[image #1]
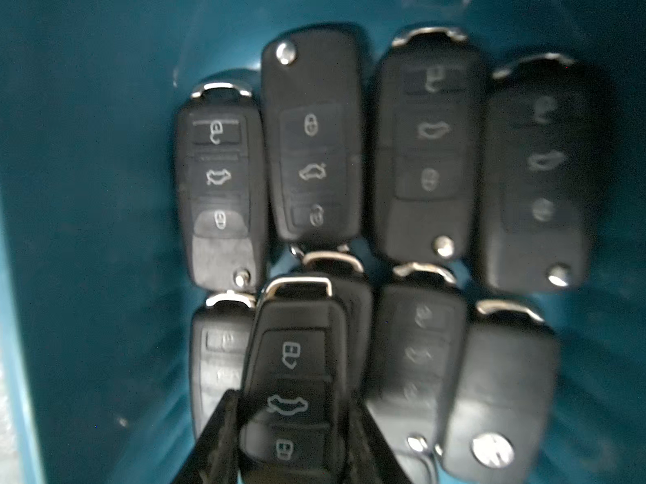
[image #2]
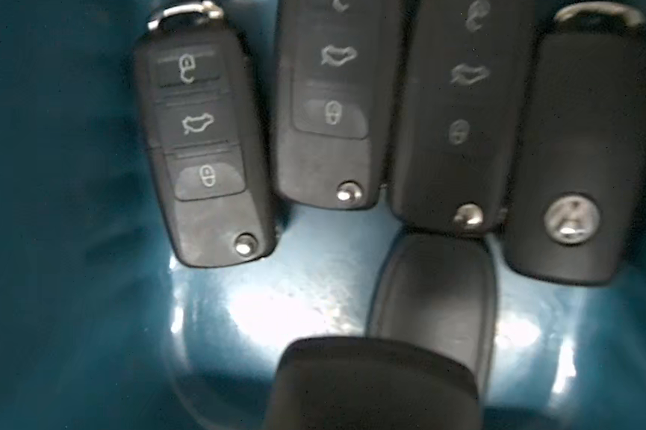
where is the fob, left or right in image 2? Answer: right
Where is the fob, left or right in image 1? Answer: left
